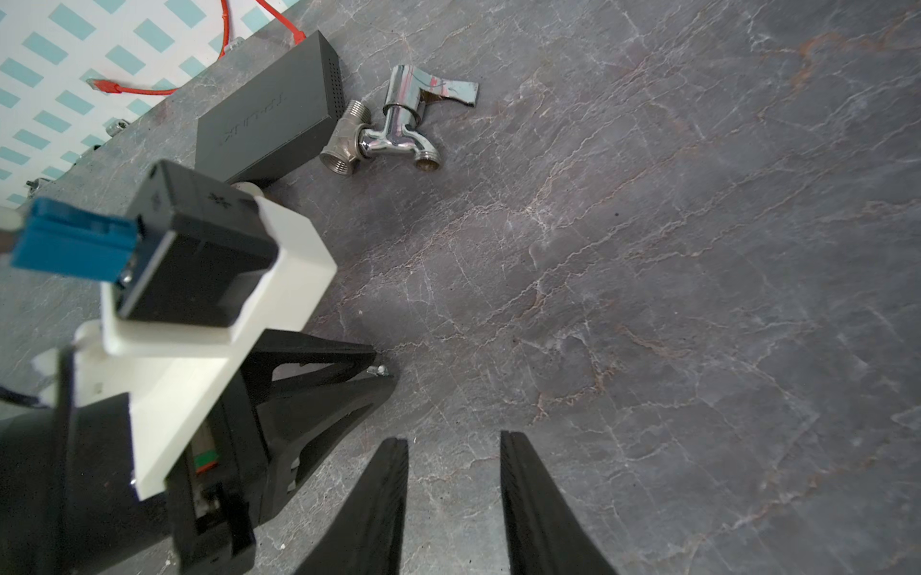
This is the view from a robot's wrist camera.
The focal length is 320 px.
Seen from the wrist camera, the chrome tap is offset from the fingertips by 8 cm to the left.
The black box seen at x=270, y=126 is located 31 cm from the end effector's fingertips.
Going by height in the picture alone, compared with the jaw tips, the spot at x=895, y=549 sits lower.
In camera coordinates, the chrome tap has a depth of 24 cm.
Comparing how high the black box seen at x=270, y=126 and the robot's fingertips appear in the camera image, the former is higher.
